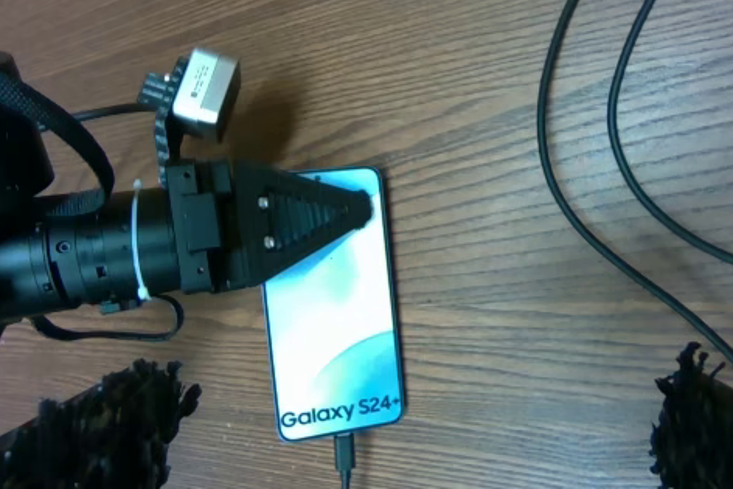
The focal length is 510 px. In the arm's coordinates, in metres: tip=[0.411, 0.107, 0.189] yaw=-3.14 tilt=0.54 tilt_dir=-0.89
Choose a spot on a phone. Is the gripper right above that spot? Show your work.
Phone: at (330, 315)
Spot straight below the gripper: (553, 265)
Offset right in the picture: about -0.136 m
Offset up in the picture: about -0.037 m
Picture right, in the arm's axes = (cos(yaw), sin(yaw)) = (cos(-3.14), sin(-3.14)) = (-1.000, -0.002)
Picture up, in the arm's axes = (-sin(yaw), cos(yaw)) = (0.002, -1.000)
Move = offset right * picture right + offset up * picture up = -0.136 * (-1.000, -0.002) + (-0.037) * (0.002, -1.000) = (0.136, 0.037) m
Target = tip + move = (0.411, 0.107) + (0.136, 0.037) = (0.547, 0.144) m
Distance to move = sqrt(0.136^2 + 0.037^2) = 0.141 m
Lined up (within 0.02 m)? 0.141 >= 0.02, so no
